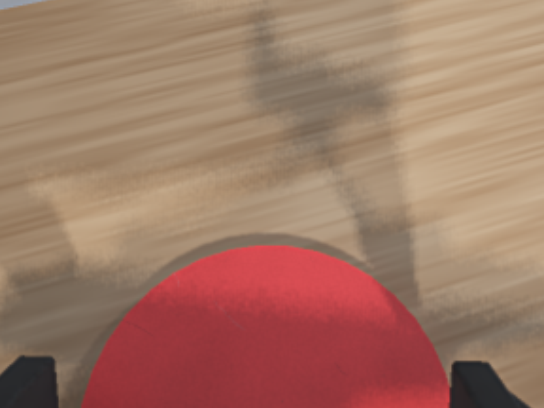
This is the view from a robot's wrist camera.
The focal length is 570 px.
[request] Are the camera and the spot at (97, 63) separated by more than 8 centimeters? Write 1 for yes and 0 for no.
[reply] 1
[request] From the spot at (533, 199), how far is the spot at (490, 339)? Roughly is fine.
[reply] 5 centimeters
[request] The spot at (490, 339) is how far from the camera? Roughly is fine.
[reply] 15 centimeters
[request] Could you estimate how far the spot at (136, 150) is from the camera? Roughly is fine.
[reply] 18 centimeters
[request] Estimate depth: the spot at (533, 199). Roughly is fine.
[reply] 17 centimeters
